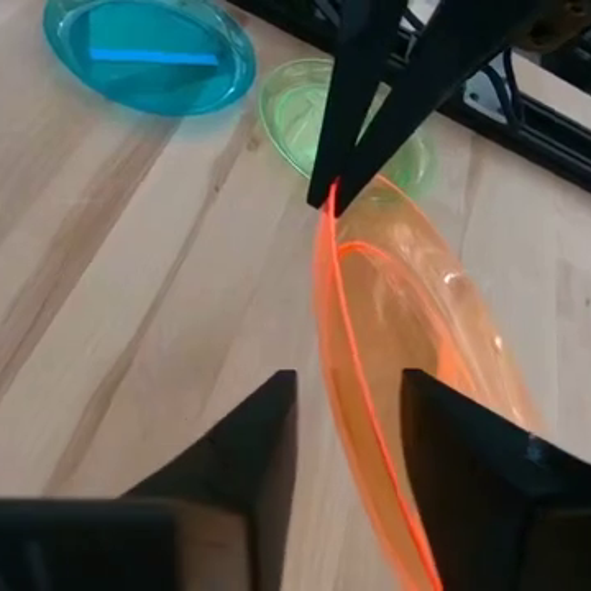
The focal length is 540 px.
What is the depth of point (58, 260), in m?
0.30
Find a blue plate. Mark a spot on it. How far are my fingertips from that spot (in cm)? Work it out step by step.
Where the fingertips would meet: pixel (346, 390), depth ~ 10.9 cm
Blue plate: pixel (158, 51), depth ~ 40.4 cm
Forward = object depth - fingertip depth = 40.4 - 10.9 = 29.5 cm
Right of the fingertips ~ -11.4 cm
Down from the fingertips ~ -20.6 cm
Total distance = sqrt(forward**2 + right**2 + down**2) = sqrt(29.5**2 + (-11.4)**2 + (-20.6)**2) = 37.7 cm
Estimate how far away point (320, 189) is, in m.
0.13
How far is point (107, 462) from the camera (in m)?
0.26
